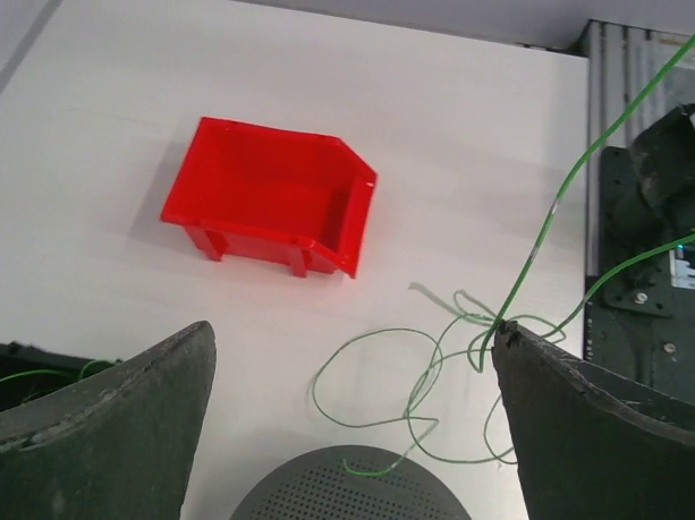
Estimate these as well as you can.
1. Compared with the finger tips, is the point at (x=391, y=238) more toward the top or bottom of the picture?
Top
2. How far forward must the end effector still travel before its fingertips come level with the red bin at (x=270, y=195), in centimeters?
32.4 centimeters
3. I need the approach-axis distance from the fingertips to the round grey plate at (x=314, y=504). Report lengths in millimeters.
14 millimeters
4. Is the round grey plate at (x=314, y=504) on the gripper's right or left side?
Left
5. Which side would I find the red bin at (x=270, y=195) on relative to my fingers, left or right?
Left
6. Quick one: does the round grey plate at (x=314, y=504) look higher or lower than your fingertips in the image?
Lower
